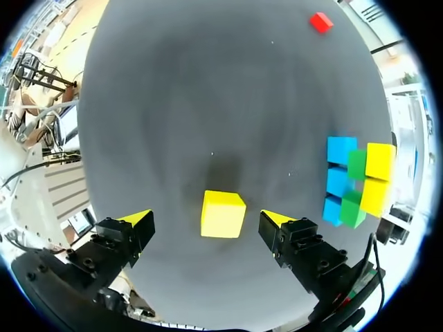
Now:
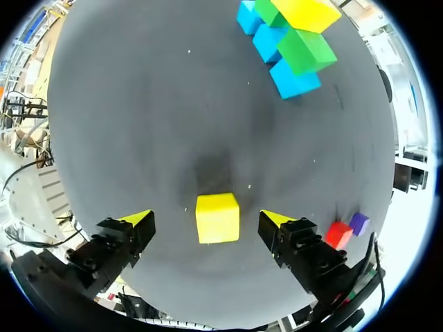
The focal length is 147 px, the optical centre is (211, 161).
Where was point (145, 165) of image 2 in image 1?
[225, 255]
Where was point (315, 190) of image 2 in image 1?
hidden
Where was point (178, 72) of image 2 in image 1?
[275, 195]
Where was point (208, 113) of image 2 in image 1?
hidden
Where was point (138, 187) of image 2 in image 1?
[213, 265]
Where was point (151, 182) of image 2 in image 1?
[225, 263]
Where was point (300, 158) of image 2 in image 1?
hidden
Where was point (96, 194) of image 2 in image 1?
[162, 262]
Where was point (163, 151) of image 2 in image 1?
[243, 249]
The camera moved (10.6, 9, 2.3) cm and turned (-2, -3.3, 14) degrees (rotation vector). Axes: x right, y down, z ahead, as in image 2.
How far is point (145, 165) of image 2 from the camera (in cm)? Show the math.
Same point in image 1: (225, 255)
Lens distortion: too large to triangulate
Estimated depth ≈ 11.9 cm
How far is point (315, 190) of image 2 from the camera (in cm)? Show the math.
Same point in image 1: hidden, so can't triangulate
Estimated depth ≈ 12.9 cm
